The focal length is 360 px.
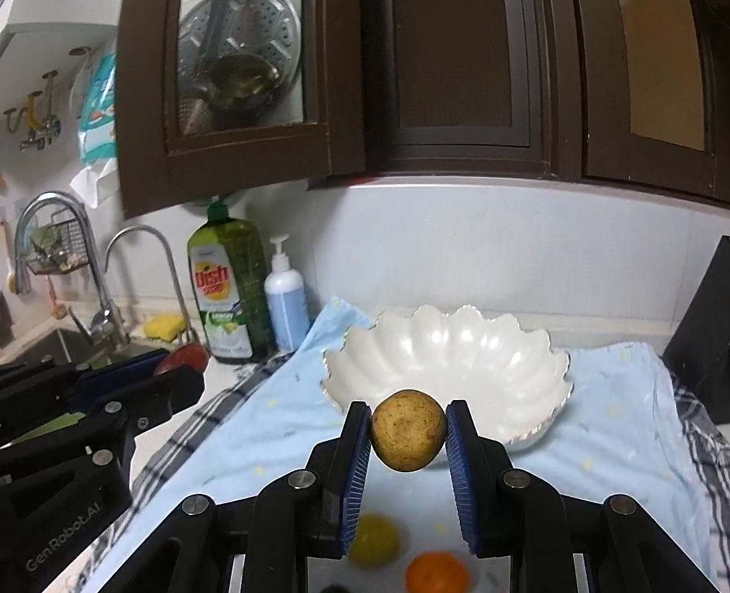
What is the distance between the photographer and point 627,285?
430 millimetres

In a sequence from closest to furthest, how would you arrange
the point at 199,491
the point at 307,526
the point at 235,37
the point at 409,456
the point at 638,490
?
the point at 307,526, the point at 409,456, the point at 638,490, the point at 199,491, the point at 235,37

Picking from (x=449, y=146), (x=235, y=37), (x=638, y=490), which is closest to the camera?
(x=638, y=490)

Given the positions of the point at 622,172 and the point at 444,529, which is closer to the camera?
the point at 444,529

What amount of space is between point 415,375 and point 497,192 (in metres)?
0.270

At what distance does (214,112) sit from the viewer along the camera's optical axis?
1.355ft

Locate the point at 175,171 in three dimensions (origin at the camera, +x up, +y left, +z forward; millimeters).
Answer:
(139, 213, 342)

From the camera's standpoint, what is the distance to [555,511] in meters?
0.055

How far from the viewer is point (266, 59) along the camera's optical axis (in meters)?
0.429

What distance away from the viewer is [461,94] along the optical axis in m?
0.538

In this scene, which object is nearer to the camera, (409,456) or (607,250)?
(409,456)

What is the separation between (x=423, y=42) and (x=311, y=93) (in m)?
0.258

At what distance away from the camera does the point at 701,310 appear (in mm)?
316

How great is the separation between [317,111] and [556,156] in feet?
1.176

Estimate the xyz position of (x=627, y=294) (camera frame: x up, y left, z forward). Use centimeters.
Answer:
(0.7, -38.9, 43.5)

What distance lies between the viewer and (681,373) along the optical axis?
352mm

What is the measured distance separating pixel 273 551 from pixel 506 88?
26.07 inches

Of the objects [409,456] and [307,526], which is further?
[409,456]

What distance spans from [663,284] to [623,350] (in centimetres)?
12.8

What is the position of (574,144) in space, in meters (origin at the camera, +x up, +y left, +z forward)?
(0.234, -0.305, 0.438)

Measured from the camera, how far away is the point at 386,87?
564 millimetres

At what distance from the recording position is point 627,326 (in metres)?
0.445

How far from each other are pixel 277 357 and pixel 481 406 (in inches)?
12.50
